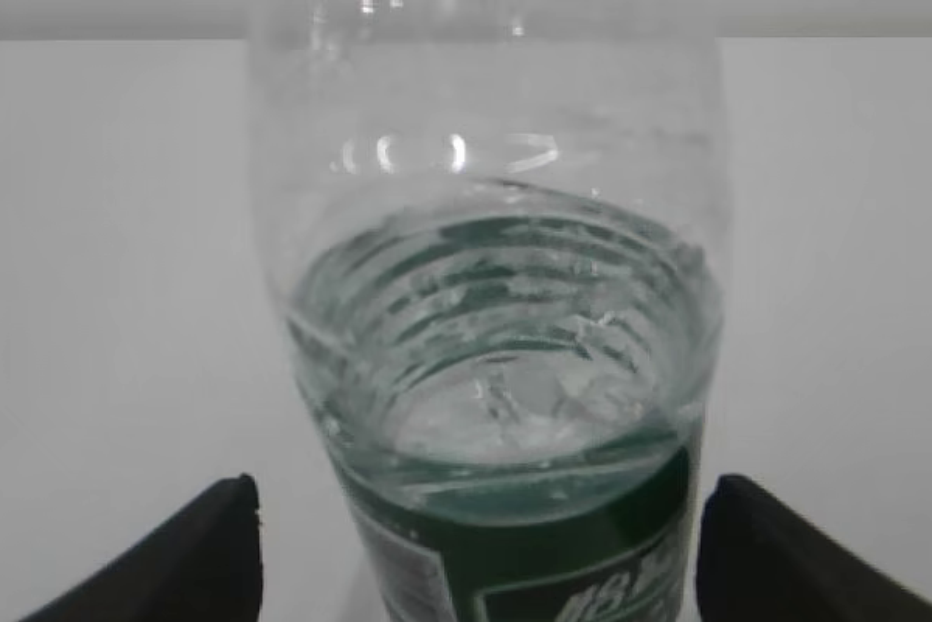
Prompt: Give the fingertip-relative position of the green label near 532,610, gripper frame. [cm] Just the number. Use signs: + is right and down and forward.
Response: [1, 0, -2]

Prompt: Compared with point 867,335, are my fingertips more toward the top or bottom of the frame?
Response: bottom

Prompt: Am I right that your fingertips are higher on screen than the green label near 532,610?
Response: yes

